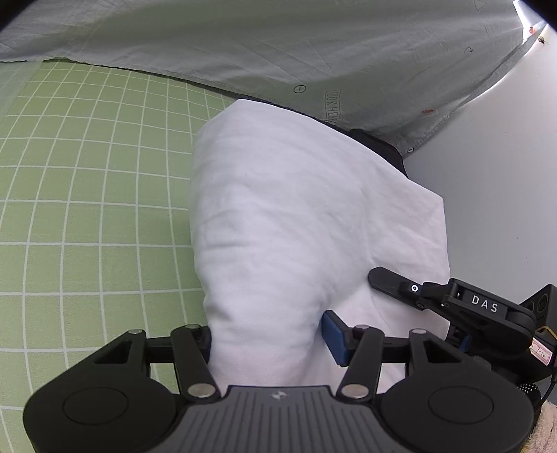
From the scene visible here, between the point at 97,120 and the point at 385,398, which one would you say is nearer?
the point at 385,398

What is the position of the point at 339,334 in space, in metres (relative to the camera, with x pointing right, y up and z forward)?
(0.027, -0.036, 0.108)

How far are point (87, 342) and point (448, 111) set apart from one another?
0.94 meters

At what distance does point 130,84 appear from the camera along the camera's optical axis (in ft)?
0.98

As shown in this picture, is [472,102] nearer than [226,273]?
No

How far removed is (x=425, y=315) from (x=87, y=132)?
15.51 inches

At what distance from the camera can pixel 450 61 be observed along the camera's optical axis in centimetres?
40.8

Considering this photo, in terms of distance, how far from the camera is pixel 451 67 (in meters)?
0.43

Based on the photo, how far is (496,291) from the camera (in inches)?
20.40

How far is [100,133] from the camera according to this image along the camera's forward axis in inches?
9.18

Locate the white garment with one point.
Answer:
(296,215)

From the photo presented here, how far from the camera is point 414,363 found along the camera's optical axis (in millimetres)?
70

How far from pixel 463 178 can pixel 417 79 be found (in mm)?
318

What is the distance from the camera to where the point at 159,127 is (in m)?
0.30

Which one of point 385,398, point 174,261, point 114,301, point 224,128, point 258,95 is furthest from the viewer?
point 258,95

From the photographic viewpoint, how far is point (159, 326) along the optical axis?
0.18m

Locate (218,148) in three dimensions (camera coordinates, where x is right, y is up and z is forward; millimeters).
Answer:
(-35, 61, 141)

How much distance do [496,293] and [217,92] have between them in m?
0.85
